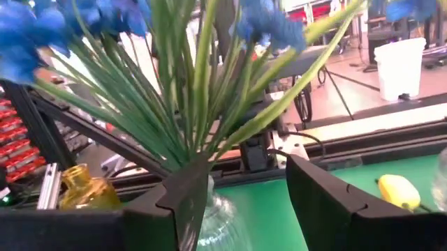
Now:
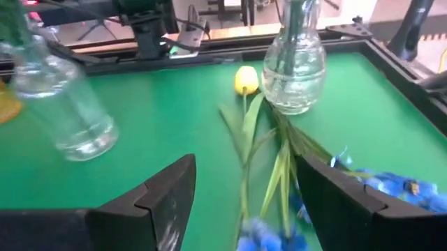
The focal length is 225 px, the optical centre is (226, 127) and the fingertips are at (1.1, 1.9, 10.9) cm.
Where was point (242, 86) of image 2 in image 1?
[401, 202]
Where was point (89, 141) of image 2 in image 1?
out of view
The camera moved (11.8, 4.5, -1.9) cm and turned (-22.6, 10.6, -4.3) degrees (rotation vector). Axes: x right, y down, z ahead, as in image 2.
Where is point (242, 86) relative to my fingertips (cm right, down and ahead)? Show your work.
In image 1: (401, 202)
Lens distortion: small
Without the rotation = (401, 202) rotated by (22.6, -10.6, 4.3) degrees = (333, 117)
Shift in x = 333 - 242 = 91 px
Pixels from centre = 333 - 226 = 107 px
Depth = (focal length × move right - pixels from centre × move ahead) / shift = (225 × 11.8 - 107 × (-1.9)) / 91 = (2655 - (-203.3)) / 91 = 2858.3 / 91 = 31.4 cm
Right of the camera = (x - centre x) × depth / focal length = (242 - 226) × 31.4 / 225 = 2.2 cm
Down from the camera = (y - centre y) × depth / focal length = (86 - 127) × 31.4 / 225 = -5.7 cm
Offset = (right, down, depth) - fingertips = (2.2, -5.7, 31.4) - (1.1, 1.9, 10.9) = (1.1, -7.6, 20.5) cm
Would the fingertips close on that exact spot? no
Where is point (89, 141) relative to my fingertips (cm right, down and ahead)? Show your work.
In image 1: out of view, so can't triangulate
Depth ≈ 25.4 cm
Right of the camera ≈ -15.7 cm
Down from the camera ≈ 1.7 cm
Offset = (right, down, depth) - fingertips = (-15.7, 1.7, 25.4) - (1.1, 1.9, 10.9) = (-16.8, -0.2, 14.5) cm
Would the fingertips close on that exact spot? no
